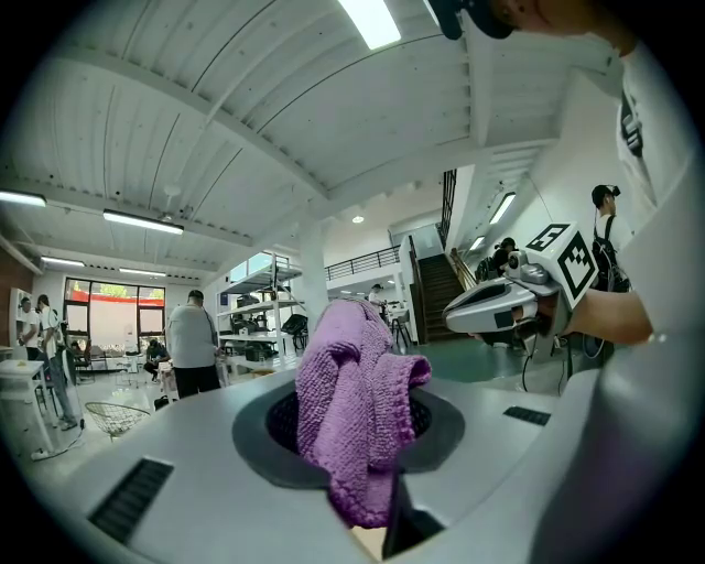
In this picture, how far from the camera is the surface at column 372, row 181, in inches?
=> roughly 72.2 inches
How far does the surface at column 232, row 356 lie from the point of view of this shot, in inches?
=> roughly 94.5 inches
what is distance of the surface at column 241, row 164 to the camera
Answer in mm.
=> roughly 1384 millimetres
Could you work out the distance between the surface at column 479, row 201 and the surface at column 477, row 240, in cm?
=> roughly 182.2 centimetres
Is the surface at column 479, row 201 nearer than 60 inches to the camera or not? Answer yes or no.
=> no
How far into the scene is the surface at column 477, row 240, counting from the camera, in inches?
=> roughly 156.6 inches
